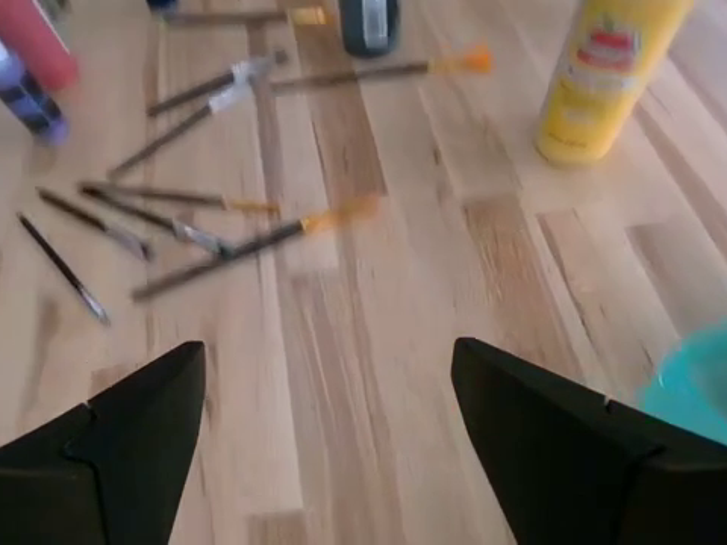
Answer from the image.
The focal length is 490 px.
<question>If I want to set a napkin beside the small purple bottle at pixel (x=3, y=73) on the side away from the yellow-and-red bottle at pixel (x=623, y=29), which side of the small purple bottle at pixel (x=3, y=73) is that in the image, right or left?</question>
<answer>left</answer>
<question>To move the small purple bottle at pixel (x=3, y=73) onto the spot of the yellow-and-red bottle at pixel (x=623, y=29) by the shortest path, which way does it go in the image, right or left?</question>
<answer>right</answer>
